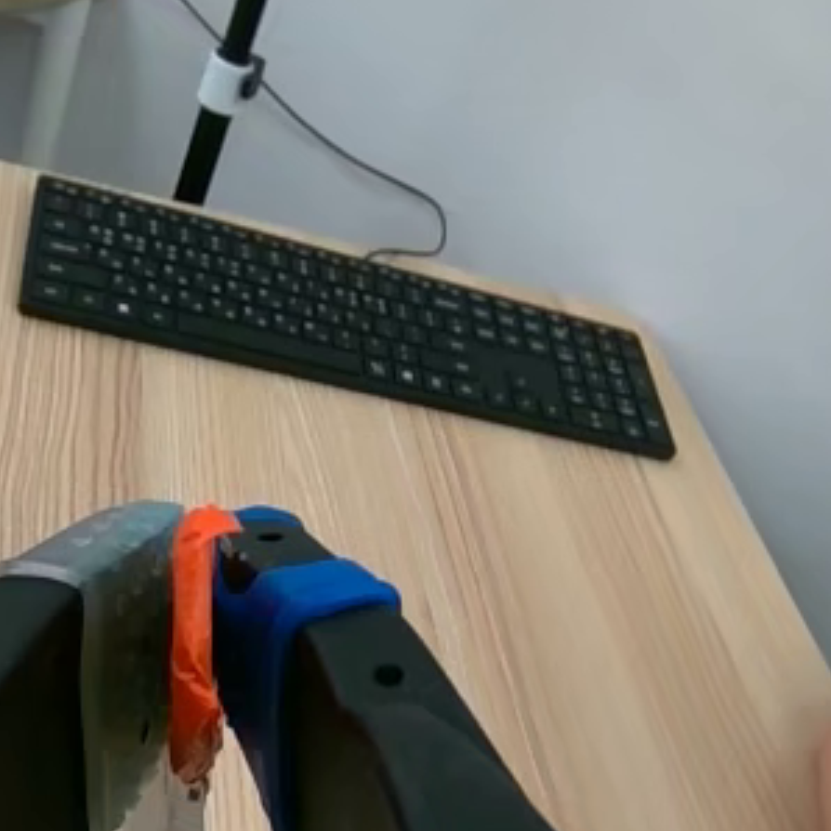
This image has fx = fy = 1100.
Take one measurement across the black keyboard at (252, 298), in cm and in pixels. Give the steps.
Real size ≈ 41.1 cm
Endpoints: (30, 243), (660, 400)
Size in the image = sqrt((660 - 30)^2 + (400 - 243)^2) = 649 px
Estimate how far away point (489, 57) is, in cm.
78.2
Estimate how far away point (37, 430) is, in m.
0.53
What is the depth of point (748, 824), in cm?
51.7
